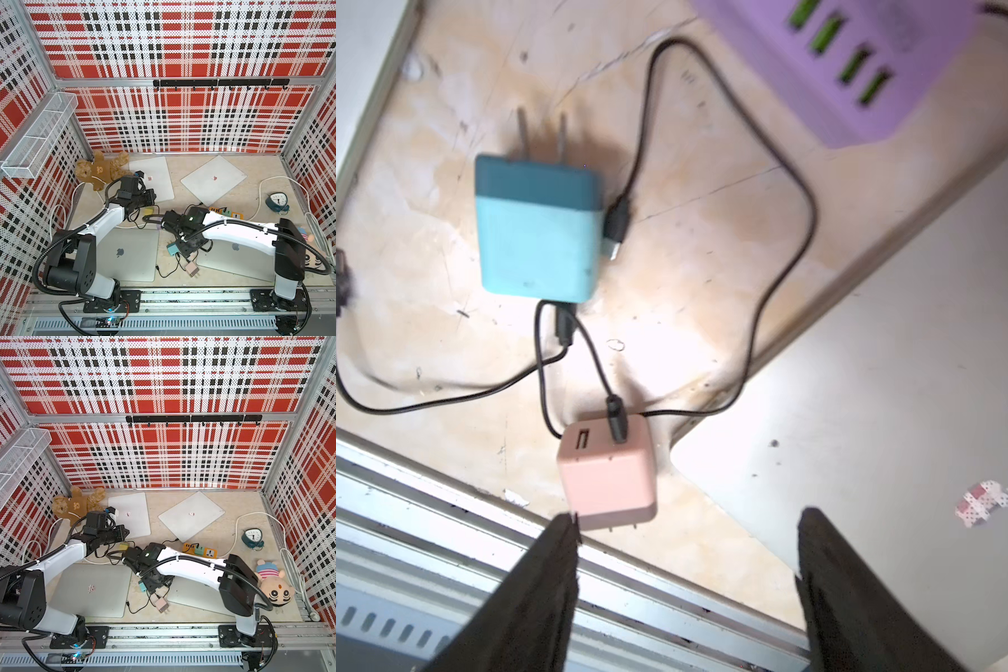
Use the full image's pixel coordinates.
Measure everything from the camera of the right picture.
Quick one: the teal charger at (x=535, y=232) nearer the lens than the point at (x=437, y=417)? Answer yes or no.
Yes
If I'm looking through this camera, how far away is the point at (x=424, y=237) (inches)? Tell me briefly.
The point at (x=424, y=237) is at a depth of 6.2 inches.
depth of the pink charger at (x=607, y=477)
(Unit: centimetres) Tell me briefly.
From where the picture was taken, the pink charger at (x=607, y=477) is about 16.6 centimetres away.
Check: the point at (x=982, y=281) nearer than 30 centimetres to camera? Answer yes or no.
Yes
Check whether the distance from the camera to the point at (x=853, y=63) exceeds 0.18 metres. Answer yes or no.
No
